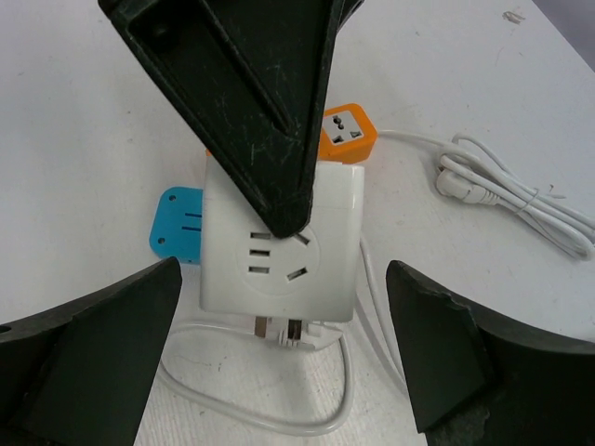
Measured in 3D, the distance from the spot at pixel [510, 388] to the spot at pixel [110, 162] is 14 inches.
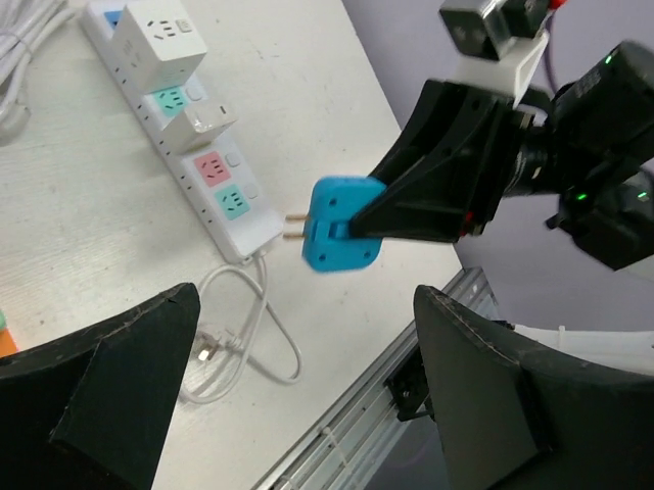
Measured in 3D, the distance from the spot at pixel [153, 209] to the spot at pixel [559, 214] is 15 inches.
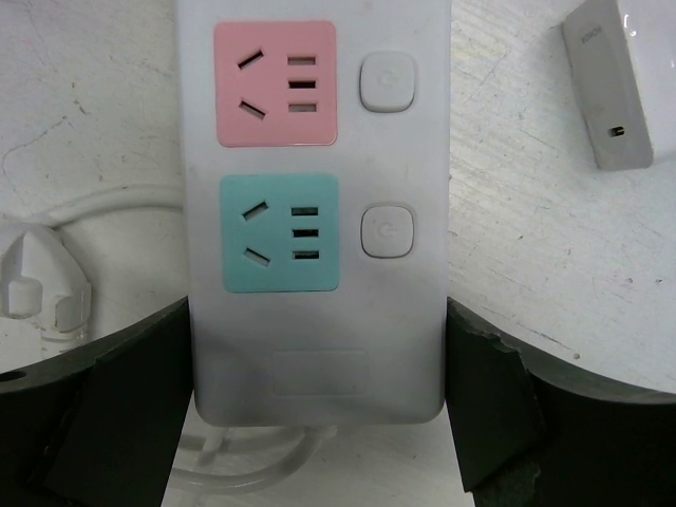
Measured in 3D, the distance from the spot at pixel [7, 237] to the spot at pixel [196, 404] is 4 inches.
